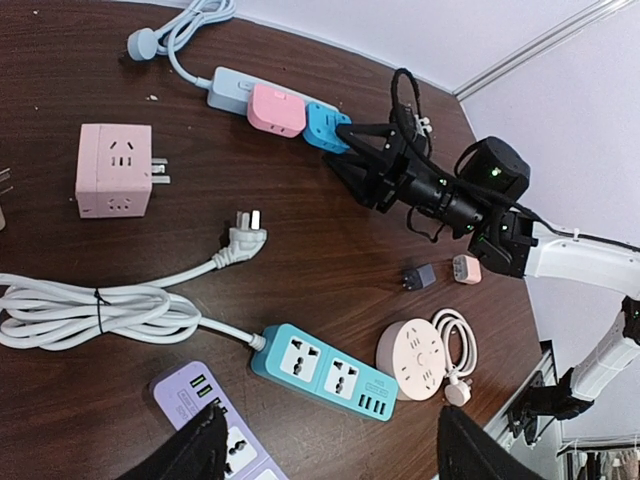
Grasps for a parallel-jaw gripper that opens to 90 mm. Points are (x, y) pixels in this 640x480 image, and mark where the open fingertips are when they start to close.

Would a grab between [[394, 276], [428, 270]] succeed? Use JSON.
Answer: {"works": true}

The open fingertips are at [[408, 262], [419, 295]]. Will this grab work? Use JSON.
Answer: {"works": true}

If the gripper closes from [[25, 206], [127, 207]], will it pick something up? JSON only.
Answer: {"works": false, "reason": "finger_hits_object"}

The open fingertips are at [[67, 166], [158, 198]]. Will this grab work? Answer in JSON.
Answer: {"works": true}

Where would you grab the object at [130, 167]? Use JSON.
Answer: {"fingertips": [[66, 174], [158, 174]]}

